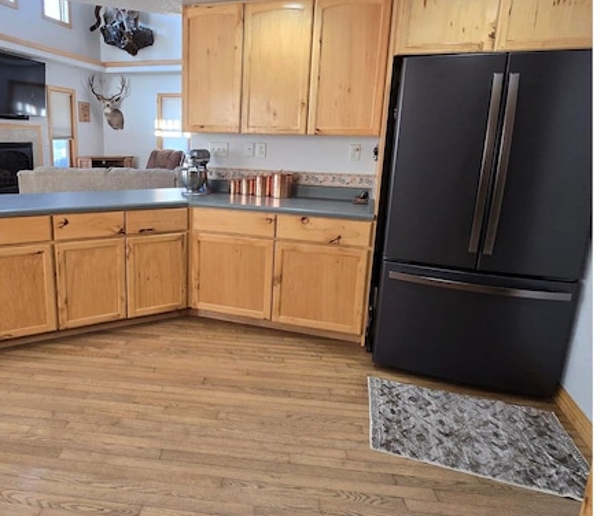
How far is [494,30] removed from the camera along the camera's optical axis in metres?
1.98

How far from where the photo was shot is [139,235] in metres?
2.60

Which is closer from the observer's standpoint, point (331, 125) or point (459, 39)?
point (459, 39)

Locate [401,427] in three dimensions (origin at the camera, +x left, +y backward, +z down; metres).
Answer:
(-0.48, -2.03, 0.79)

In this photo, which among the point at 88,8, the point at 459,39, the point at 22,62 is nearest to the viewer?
the point at 459,39

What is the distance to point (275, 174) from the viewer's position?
2922mm

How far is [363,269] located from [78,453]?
174cm

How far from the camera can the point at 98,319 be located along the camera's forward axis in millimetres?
2608

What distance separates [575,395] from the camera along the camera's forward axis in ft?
7.27

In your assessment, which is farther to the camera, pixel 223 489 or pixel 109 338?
pixel 109 338

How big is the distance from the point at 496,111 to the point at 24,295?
2785mm

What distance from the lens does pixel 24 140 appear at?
19.8 feet

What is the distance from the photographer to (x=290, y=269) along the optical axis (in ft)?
8.80

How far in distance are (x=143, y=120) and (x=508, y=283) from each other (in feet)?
26.0

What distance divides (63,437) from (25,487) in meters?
0.26

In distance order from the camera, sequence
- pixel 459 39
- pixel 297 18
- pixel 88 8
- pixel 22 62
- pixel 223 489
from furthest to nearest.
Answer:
1. pixel 88 8
2. pixel 22 62
3. pixel 297 18
4. pixel 459 39
5. pixel 223 489

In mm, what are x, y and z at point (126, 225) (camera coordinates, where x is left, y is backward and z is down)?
(1123, -2545, -219)

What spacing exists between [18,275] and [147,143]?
21.7 feet

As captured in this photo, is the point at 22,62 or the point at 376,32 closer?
the point at 376,32

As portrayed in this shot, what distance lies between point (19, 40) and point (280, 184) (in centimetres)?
541

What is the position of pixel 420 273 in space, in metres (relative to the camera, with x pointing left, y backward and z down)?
(-0.66, -2.27, 0.07)

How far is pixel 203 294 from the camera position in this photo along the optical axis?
2874 millimetres

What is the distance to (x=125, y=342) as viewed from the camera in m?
2.62
